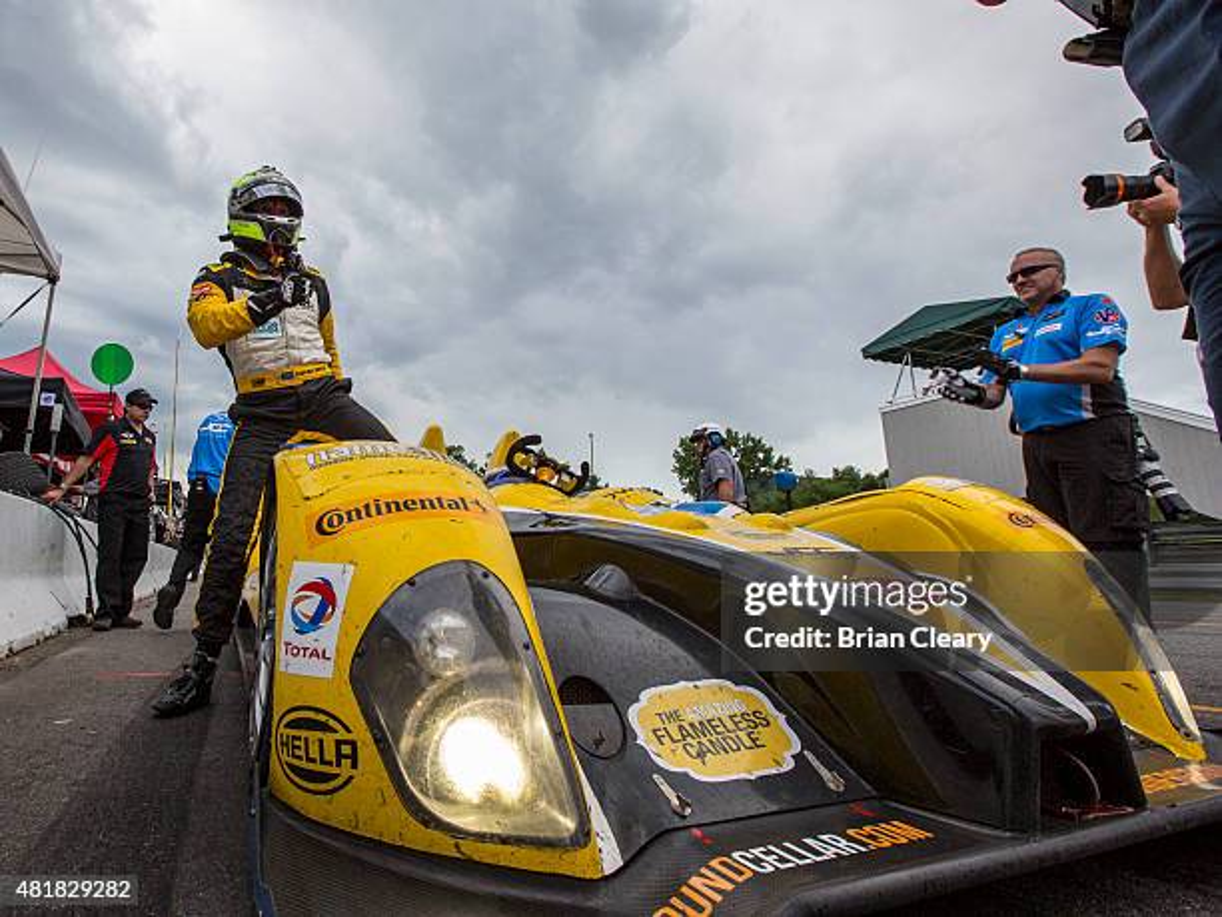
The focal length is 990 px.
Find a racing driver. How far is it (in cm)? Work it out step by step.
Pixel: (270, 390)
Opposite edges: (202, 706), (290, 182)
Span in the image = √((290 − 202)² + (706 − 182)²) = 531 px
Actual span ≈ 180.9 cm
Distance from the camera = focal length × actual span ÷ span in the image = 990 × 180.9 ÷ 531 = 337.3 cm
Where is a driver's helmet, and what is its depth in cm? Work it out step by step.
Pixel: (264, 222)
Opposite edges: (248, 172), (282, 246)
Span in the image = √((282 − 248)² + (246 − 172)²) = 81 px
Actual span ≈ 28.8 cm
Distance from the camera = focal length × actual span ÷ span in the image = 990 × 28.8 ÷ 81 = 352.0 cm
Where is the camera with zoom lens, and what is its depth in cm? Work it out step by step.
Pixel: (1129, 184)
Opposite edges: (1091, 208), (1159, 146)
Span in the image = √((1159 − 1091)² + (208 − 146)²) = 92 px
Actual span ≈ 19.1 cm
Distance from the camera = focal length × actual span ÷ span in the image = 990 × 19.1 ÷ 92 = 205.5 cm
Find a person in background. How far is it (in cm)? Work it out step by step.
Pixel: (1071, 412)
Opposite edges: (1023, 252), (1147, 612)
Span in the image = √((1147 − 1023)² + (612 − 252)²) = 381 px
Actual span ≈ 137.7 cm
Distance from the camera = focal length × actual span ÷ span in the image = 990 × 137.7 ÷ 381 = 357.8 cm
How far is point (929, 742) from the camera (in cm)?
182.6
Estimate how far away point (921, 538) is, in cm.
257.6
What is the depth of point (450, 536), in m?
1.808
